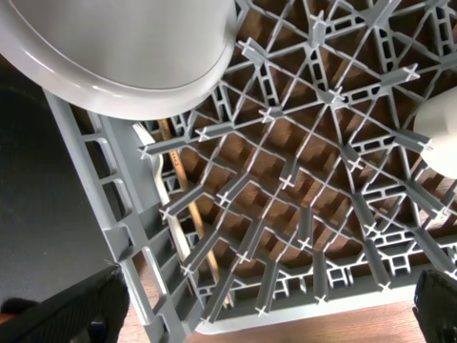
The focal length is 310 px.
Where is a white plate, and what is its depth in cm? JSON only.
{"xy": [114, 48], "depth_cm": 19.2}
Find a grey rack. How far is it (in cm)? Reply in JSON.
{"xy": [114, 219], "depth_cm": 27.1}
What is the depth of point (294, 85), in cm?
29.6
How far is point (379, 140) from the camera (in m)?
0.30
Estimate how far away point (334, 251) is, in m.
0.34
